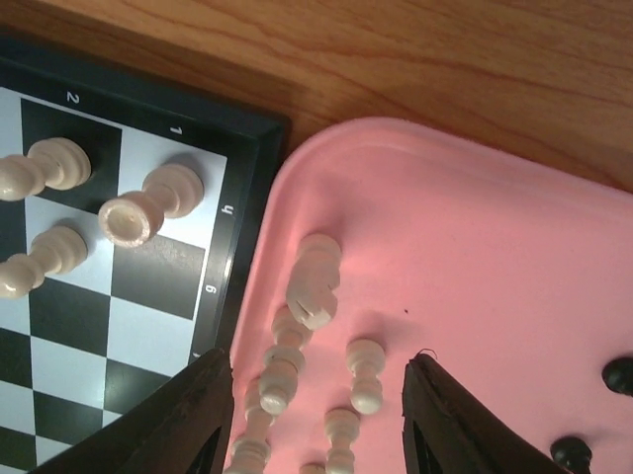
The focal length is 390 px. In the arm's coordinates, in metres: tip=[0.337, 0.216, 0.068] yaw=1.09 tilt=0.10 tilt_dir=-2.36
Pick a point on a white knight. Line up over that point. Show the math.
White knight: pixel (315, 286)
Going straight down, the gripper lands at: (327, 327)
Offset right in the picture ≈ -0.005 m
Offset up in the picture ≈ 0.011 m
Picture right, in the arm's axes = (cos(yaw), sin(yaw)) = (cos(1.09), sin(1.09)) = (0.462, 0.887)
Picture up, in the arm's axes = (-sin(yaw), cos(yaw)) = (-0.887, 0.462)
Move = offset right × picture right + offset up × picture up = -0.005 × (0.462, 0.887) + 0.011 × (-0.887, 0.462) = (-0.012, 0.001) m
Target = tip + move = (0.337, 0.216) + (-0.012, 0.001) = (0.325, 0.217) m
Distance to move = √((-0.012)² + 0.001²) = 0.012 m
Lined up to begin with (within 0.02 m)? 0.012 < 0.02, so yes
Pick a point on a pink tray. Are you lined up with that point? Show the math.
Pink tray: pixel (475, 238)
Going straight down, the gripper lands at: (327, 327)
Offset right in the picture ≈ 0.048 m
Offset up in the picture ≈ 0.015 m
Picture right, in the arm's axes = (cos(yaw), sin(yaw)) = (cos(1.09), sin(1.09)) = (0.462, 0.887)
Picture up, in the arm's axes = (-sin(yaw), cos(yaw)) = (-0.887, 0.462)
Move = offset right × picture right + offset up × picture up = 0.048 × (0.462, 0.887) + 0.015 × (-0.887, 0.462) = (0.009, 0.050) m
Target = tip + move = (0.337, 0.216) + (0.009, 0.050) = (0.346, 0.266) m
Distance to move = √(0.009² + 0.050²) = 0.051 m
Lined up (within 0.02 m)? 0.051 ≥ 0.02, so no
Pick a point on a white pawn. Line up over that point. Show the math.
White pawn: pixel (365, 375)
Going straight down, the gripper lands at: (327, 327)
Offset right in the picture ≈ 0.013 m
Offset up in the picture ≈ -0.035 m
Picture right, in the arm's axes = (cos(yaw), sin(yaw)) = (cos(1.09), sin(1.09)) = (0.462, 0.887)
Picture up, in the arm's axes = (-sin(yaw), cos(yaw)) = (-0.887, 0.462)
Move = offset right × picture right + offset up × picture up = 0.013 × (0.462, 0.887) + (-0.035) × (-0.887, 0.462) = (0.037, -0.005) m
Target = tip + move = (0.337, 0.216) + (0.037, -0.005) = (0.374, 0.211) m
Distance to move = √(0.037² + (-0.005)²) = 0.037 m
Lined up to begin with (within 0.02 m)? 0.037 ≥ 0.02, so no
